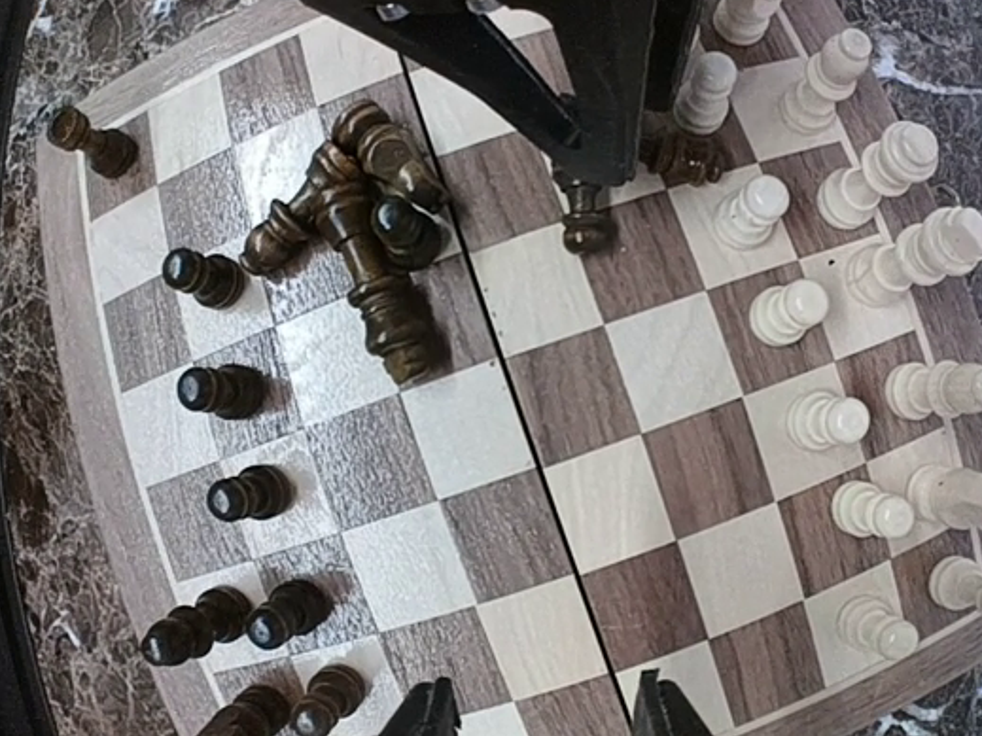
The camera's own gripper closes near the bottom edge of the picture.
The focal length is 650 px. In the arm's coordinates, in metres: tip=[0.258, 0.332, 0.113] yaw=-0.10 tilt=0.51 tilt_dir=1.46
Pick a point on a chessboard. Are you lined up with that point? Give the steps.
Chessboard: pixel (583, 511)
Where the gripper would land: (544, 594)
Gap right in the image ≈ 0.010 m
Gap up in the image ≈ 0.022 m
Image right, in the arm's axes = (cos(yaw), sin(yaw)) = (cos(-0.10), sin(-0.10)) = (0.995, -0.100)
Image up, in the arm's axes = (-sin(yaw), cos(yaw)) = (0.100, 0.995)
Move = gap right * image right + gap up * image up = 0.010 * (0.995, -0.100) + 0.022 * (0.100, 0.995) = (0.012, 0.021) m
Target = tip + move = (0.258, 0.332) + (0.012, 0.021) = (0.270, 0.353) m
Length of the move = sqrt(0.012^2 + 0.021^2) = 0.024 m
Lined up (within 0.02 m)? 0.024 >= 0.02, so no
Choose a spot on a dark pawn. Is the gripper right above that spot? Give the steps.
Dark pawn: pixel (184, 636)
Where the gripper would land: (544, 594)
Gap right in the image ≈ -0.091 m
Gap up in the image ≈ -0.008 m
Image right, in the arm's axes = (cos(yaw), sin(yaw)) = (cos(-0.10), sin(-0.10)) = (0.995, -0.100)
Image up, in the arm's axes = (-sin(yaw), cos(yaw)) = (0.100, 0.995)
Move = gap right * image right + gap up * image up = -0.091 * (0.995, -0.100) + (-0.008) * (0.100, 0.995) = (-0.091, 0.001) m
Target = tip + move = (0.258, 0.332) + (-0.091, 0.001) = (0.167, 0.333) m
Length of the move = sqrt((-0.091)^2 + 0.001^2) = 0.091 m
Lined up (within 0.02 m)? 0.091 >= 0.02, so no
